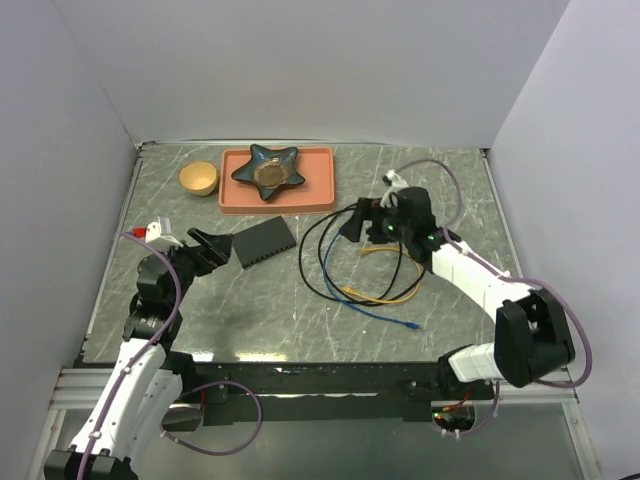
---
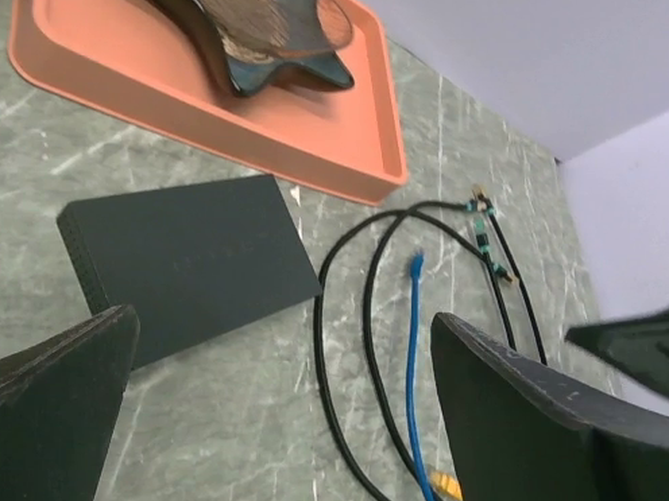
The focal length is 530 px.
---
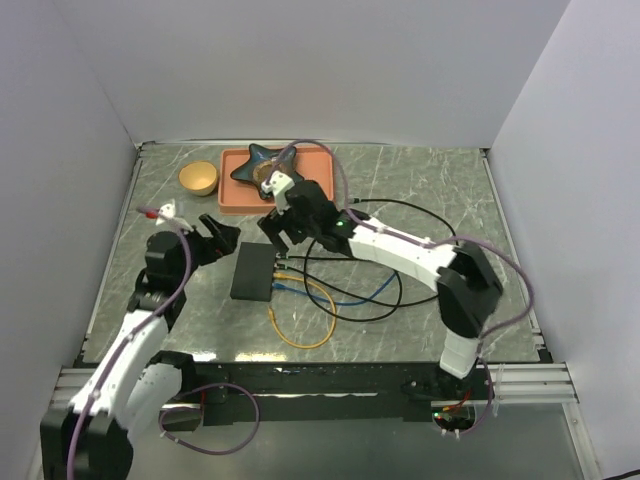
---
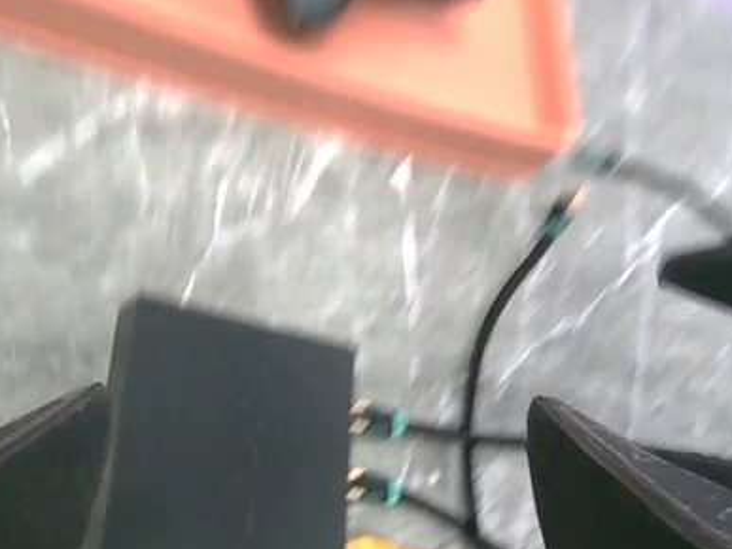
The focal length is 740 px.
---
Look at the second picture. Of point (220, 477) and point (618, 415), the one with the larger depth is point (220, 477).
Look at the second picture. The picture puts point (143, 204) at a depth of 311 millimeters.
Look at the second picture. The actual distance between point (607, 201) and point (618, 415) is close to 932 millimeters.
